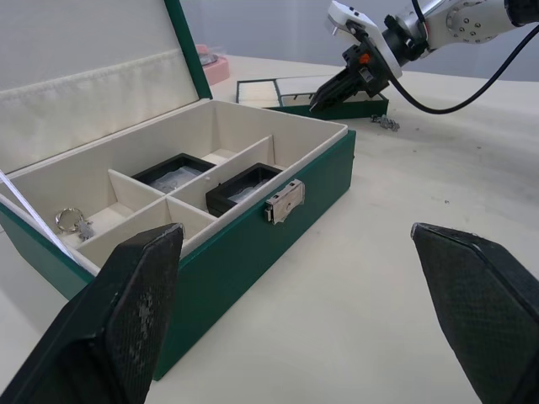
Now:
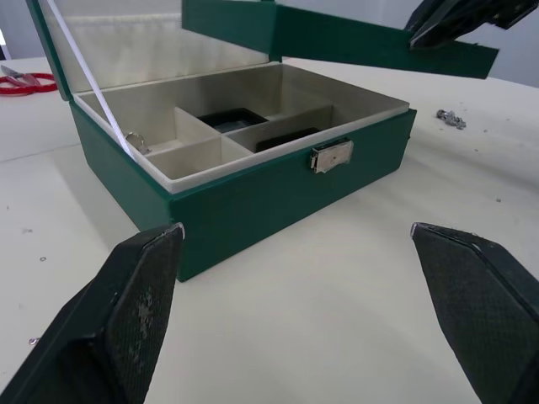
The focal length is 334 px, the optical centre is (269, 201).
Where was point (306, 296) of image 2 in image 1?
[293, 360]
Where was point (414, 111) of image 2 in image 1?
[354, 132]
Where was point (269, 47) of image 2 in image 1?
moved
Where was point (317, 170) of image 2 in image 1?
[275, 221]
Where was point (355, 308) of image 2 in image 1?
[344, 360]
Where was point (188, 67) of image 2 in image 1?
[114, 123]
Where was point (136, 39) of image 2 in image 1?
[49, 107]
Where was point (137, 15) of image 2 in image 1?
[45, 80]
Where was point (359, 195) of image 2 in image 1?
[318, 226]
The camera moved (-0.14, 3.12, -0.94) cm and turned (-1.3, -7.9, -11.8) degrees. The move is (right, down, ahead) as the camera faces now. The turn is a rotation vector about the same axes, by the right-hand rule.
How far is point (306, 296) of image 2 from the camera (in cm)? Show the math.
In image 1: (293, 360)
Lens distortion: small
Corrected for the turn = (293, 360) rotated by (1.3, 7.9, 11.8) degrees = (307, 359)
Shift in y = 359 - 296 = 63 px
Pixels from centre = 359 - 201 = 158 px
Depth = (focal length × move down - pixels from centre × move ahead) / shift = (334 × 3.12 - 158 × (-0.94)) / 63 = (1042.08 - (-148.52)) / 63 = 1190.6 / 63 = 18.9 cm
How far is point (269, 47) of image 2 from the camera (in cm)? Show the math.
In image 1: it moved, so can't triangulate
Estimated depth ≈ 16.5 cm
